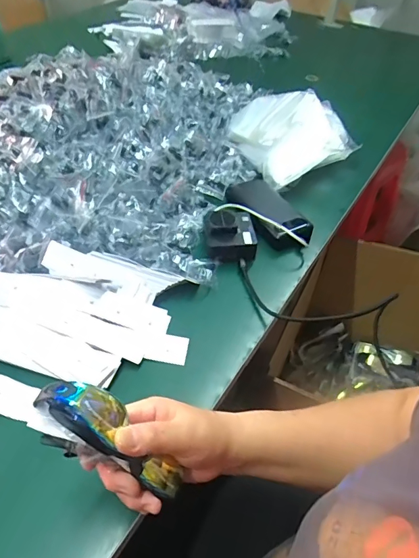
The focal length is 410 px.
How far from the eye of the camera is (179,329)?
20.32 inches

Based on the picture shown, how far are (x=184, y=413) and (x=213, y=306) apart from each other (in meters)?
0.213

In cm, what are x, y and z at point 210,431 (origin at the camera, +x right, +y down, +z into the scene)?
(0.1, 12.9, 35.0)

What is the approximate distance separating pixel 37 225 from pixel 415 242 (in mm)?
1589

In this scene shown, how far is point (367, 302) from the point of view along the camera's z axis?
0.948 m

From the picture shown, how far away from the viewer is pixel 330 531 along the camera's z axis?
27.9 centimetres

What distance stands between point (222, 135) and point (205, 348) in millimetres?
455

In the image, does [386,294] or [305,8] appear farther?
[305,8]

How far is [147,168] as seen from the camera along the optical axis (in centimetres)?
68.7

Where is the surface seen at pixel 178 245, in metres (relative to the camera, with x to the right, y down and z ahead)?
(-0.046, -0.050, 0.623)

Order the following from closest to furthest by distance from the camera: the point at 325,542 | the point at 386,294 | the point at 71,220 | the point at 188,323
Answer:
the point at 325,542 < the point at 188,323 < the point at 71,220 < the point at 386,294

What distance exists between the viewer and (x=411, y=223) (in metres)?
1.696

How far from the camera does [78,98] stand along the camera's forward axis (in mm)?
703

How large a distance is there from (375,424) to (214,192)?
456mm

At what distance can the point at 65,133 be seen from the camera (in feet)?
2.198

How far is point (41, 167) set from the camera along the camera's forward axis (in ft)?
2.043

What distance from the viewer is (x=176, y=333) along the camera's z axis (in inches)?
20.09

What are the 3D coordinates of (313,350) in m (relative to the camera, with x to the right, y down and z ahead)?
(0.248, 0.171, 0.980)

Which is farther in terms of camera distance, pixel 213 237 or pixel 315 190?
pixel 315 190

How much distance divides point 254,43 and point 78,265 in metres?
1.274

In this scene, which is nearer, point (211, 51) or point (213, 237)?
point (213, 237)

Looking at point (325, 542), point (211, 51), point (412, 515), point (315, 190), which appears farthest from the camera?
point (211, 51)

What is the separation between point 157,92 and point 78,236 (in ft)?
1.248
